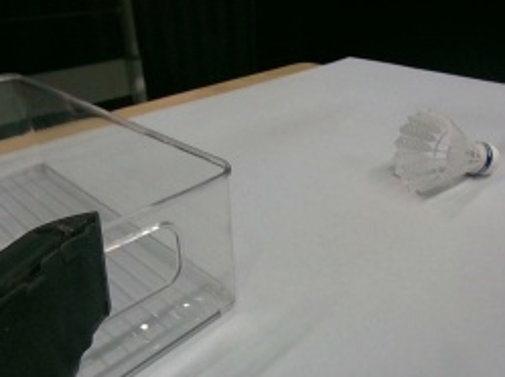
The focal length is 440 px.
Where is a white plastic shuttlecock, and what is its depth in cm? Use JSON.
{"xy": [439, 157], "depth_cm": 32.0}
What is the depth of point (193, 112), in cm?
49.6
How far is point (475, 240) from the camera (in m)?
0.283
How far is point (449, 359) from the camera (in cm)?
20.1
